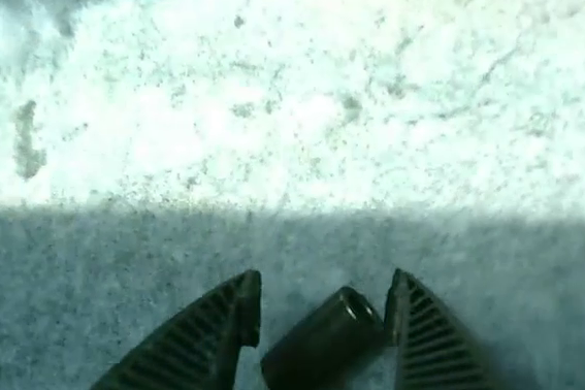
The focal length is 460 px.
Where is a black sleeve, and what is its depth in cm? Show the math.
Pixel: (321, 345)
Opposite edges: (267, 387), (373, 308)
Size in pixels = sqrt((373 - 267)**2 + (387 - 308)**2) = 132 px
Real size ~ 3.8 cm
Distance from the camera = focal length * real size / size in pixels = 460 * 3.8 / 132 = 13.2 cm
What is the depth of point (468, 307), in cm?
12.8
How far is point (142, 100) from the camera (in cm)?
15.6
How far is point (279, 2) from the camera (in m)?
0.139
